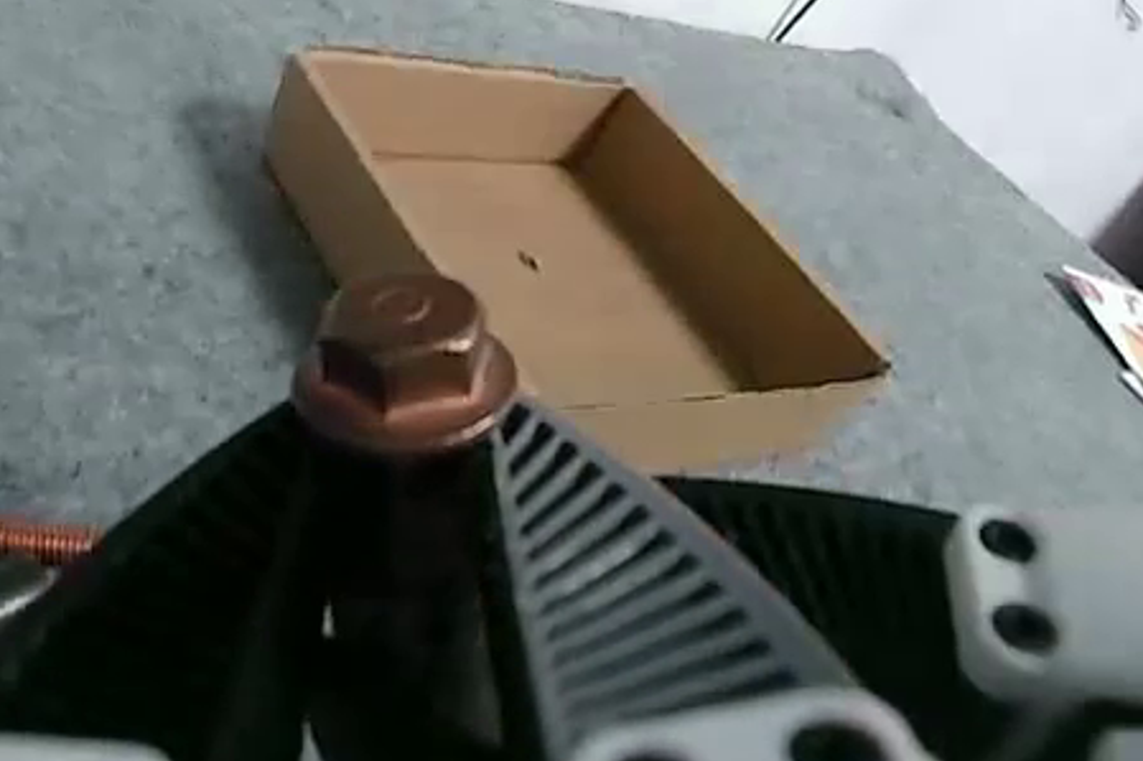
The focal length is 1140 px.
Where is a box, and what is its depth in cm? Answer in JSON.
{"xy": [655, 314], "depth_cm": 40.2}
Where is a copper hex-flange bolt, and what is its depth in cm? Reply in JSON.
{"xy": [400, 372], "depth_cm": 10.8}
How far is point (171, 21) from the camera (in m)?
0.43
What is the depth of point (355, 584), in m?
0.12
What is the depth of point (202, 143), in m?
0.38
